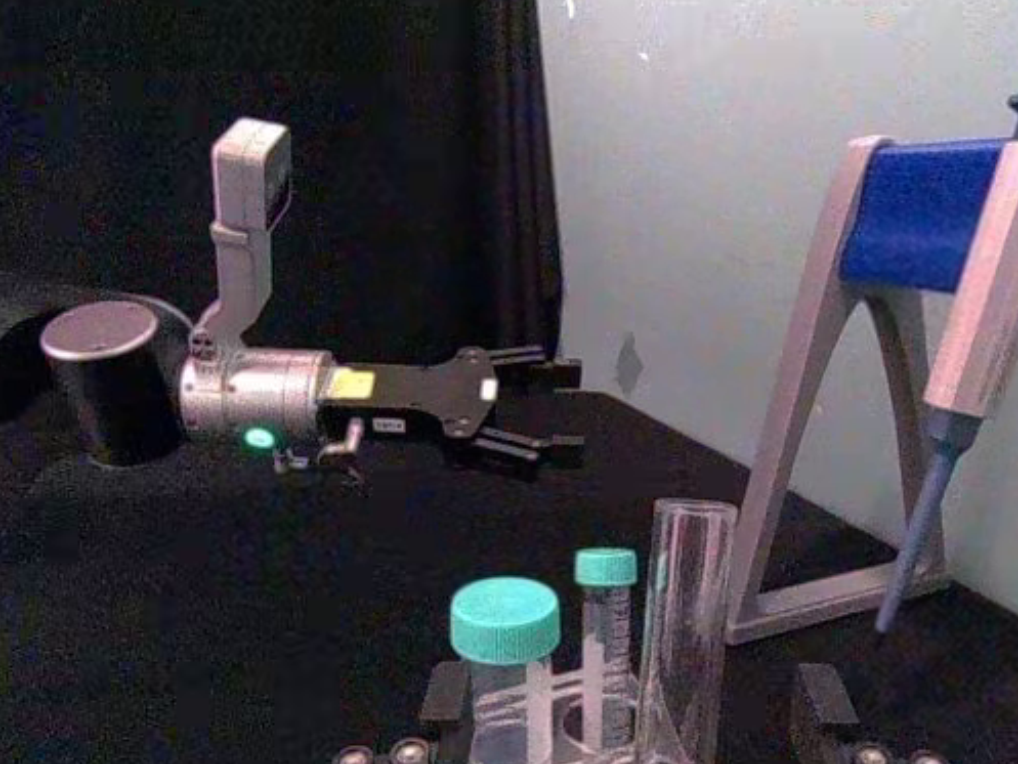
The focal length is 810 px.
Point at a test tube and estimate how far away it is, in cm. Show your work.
Position in the image: (605, 570)
Opposite edges: (606, 549), (606, 750)
Apparent size = 750 - 549 = 201 px
Physical size ≈ 7.1 cm
Depth = focal length × physical size / apparent size = 810 × 7.1 / 201 = 28.6 cm
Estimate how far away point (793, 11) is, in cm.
59.5
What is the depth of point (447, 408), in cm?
45.4
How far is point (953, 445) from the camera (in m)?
0.32
